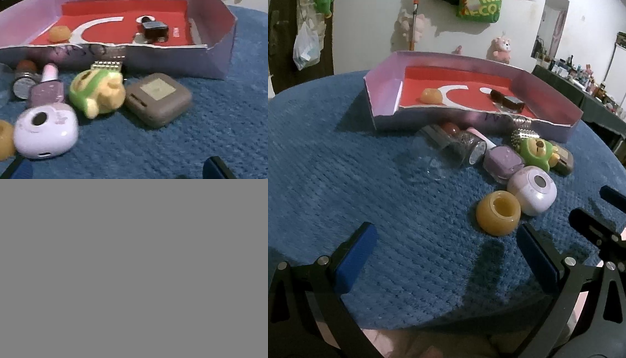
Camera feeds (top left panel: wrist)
The camera sees the dark bottle near (x=153, y=29) at a depth of 10.2 inches.
From the viewpoint of this photo, the purple nail-polish bottle near (x=45, y=91) is 7.1 inches away.
From the image, the width of the green toy near (x=97, y=90) is estimated at 1.8 inches.
A string stretched from the green toy near (x=97, y=90) to the lilac round case near (x=46, y=131) would measure 2.0 inches.
